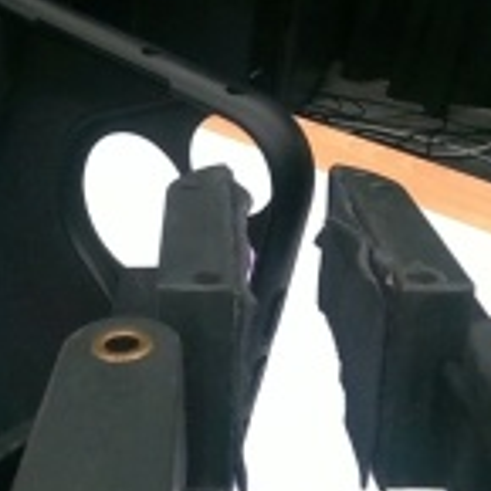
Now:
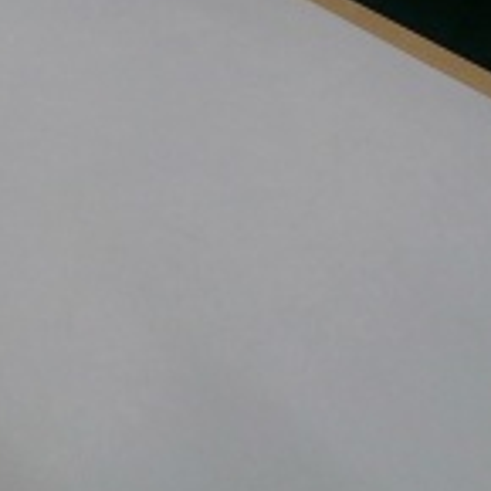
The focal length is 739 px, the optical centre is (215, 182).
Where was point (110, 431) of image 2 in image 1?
out of view
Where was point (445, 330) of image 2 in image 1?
out of view
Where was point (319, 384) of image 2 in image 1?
out of view
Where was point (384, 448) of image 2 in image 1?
out of view
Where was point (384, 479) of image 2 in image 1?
out of view
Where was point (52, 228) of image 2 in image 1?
out of view
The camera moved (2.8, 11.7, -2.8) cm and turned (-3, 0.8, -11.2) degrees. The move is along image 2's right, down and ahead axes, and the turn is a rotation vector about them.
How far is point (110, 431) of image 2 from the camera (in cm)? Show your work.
Match in image 1: out of view, so can't triangulate
Depth ≈ 18.7 cm
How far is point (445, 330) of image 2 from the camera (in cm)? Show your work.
Match in image 1: out of view, so can't triangulate
Depth ≈ 25.3 cm
